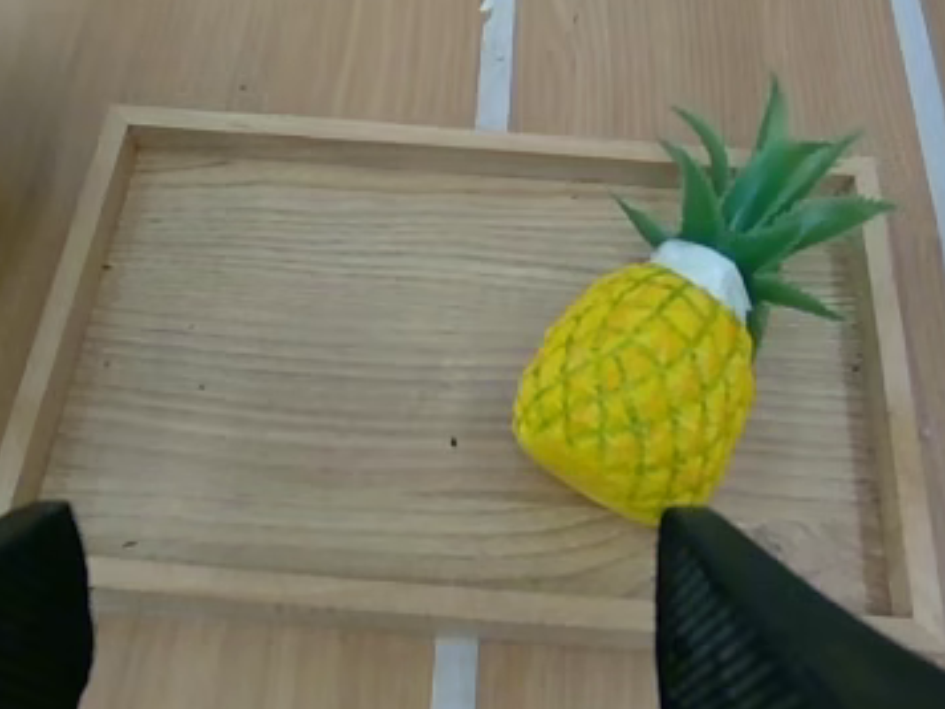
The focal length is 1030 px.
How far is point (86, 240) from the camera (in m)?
0.326
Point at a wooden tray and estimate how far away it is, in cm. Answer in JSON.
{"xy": [301, 309], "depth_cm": 33.0}
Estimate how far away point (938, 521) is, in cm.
30.7
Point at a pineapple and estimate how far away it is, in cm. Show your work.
Position in the image: (635, 383)
Endpoints: (578, 490), (805, 140)
Apparent size = sqrt((805 - 578)^2 + (490 - 140)^2) = 417 px
Actual size ≈ 11.4 cm
Depth = focal length * actual size / apparent size = 1030 * 11.4 / 417 = 28.2 cm
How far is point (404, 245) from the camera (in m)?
0.342
